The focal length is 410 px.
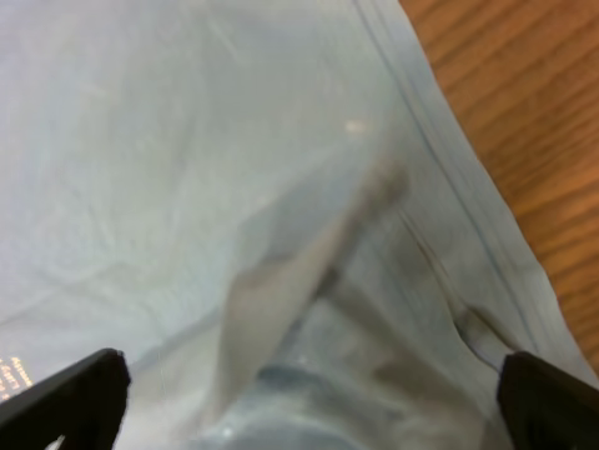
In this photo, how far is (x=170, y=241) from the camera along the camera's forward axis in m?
0.193

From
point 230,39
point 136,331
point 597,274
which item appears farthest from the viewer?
point 136,331

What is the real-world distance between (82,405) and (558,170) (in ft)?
0.556

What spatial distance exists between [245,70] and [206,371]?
0.459 feet

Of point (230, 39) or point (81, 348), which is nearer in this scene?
point (230, 39)

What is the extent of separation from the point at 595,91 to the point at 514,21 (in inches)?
1.60

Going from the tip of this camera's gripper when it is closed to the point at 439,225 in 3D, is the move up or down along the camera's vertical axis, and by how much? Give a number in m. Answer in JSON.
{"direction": "up", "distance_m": 0.034}

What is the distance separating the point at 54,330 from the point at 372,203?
176 millimetres

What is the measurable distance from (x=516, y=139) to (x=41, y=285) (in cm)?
23.5

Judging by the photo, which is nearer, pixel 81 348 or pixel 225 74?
pixel 225 74

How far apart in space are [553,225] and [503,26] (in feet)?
0.262

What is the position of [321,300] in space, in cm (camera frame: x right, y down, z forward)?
(1.0, 3.3, 17.7)

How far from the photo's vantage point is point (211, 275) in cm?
19.0

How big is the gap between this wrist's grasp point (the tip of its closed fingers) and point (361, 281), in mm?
83

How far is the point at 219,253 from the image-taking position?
18.8 centimetres

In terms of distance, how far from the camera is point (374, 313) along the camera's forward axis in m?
0.173

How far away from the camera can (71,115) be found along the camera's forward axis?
0.201 m

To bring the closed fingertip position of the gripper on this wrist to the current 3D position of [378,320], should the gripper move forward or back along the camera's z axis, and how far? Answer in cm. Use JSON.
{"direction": "forward", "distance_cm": 7.8}

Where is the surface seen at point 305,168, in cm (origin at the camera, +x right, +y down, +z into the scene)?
(0.3, -2.5, 17.6)

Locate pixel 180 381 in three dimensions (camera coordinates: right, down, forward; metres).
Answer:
(-0.058, 0.076, 0.198)

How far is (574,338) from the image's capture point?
0.510 ft

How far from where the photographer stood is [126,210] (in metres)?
0.198

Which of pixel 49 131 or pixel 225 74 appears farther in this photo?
pixel 49 131

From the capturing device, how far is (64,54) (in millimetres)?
199

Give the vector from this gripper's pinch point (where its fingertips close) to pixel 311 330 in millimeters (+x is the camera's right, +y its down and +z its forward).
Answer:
(2, 12, 84)

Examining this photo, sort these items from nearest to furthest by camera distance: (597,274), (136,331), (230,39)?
(597,274) → (230,39) → (136,331)

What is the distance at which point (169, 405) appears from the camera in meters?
0.200
